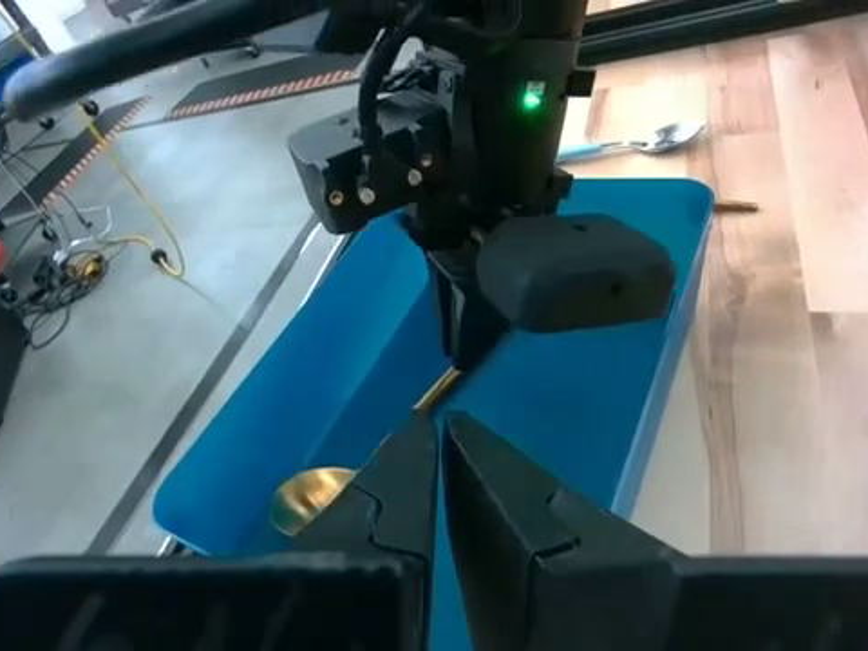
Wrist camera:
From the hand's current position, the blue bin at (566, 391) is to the right.
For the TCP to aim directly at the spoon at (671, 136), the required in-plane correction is 19 cm right and 4 cm up.
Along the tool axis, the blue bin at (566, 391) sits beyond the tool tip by 18 cm.
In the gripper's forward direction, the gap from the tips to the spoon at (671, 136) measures 34 cm.
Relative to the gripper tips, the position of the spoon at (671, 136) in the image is higher.
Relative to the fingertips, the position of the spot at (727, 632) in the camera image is lower.
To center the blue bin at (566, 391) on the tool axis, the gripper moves 8 cm right and 8 cm down.
